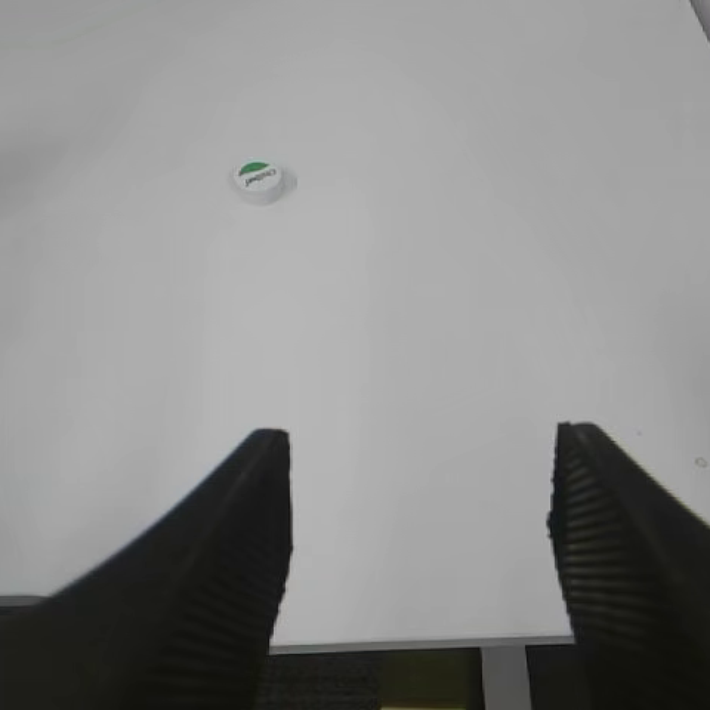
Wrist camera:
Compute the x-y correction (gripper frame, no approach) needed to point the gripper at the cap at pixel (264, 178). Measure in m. Go 0.099 metres left and 0.033 metres down.
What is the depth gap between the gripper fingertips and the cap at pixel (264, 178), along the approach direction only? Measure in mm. Approximately 371 millimetres.
